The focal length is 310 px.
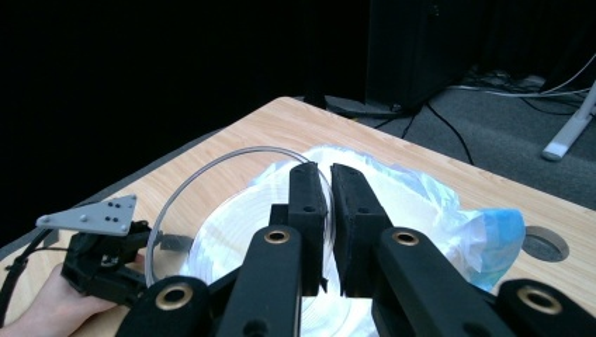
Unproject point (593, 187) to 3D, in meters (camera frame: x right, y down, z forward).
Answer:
(1.164, 0.076, 1.194)

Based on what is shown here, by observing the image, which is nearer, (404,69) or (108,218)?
(108,218)

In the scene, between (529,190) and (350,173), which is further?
(529,190)

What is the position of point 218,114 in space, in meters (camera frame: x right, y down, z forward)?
(-0.304, -0.208, 1.180)

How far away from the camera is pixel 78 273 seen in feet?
0.988

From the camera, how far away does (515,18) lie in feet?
5.585

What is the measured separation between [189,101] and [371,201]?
1096 millimetres

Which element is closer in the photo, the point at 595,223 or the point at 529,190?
the point at 595,223

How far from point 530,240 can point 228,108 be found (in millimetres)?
1055

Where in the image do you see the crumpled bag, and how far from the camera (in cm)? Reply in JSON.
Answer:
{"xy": [423, 204], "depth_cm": 24.0}

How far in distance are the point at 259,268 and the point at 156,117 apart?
1.077m

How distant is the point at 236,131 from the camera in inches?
24.88

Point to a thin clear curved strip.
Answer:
(203,169)

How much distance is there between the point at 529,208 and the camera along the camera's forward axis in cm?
38.8

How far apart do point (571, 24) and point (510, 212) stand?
6.573 feet

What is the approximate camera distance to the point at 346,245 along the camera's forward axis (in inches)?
3.17

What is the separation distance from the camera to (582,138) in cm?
140.6

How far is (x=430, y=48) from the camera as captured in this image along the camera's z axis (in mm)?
1530

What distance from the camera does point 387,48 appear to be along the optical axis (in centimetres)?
153.2
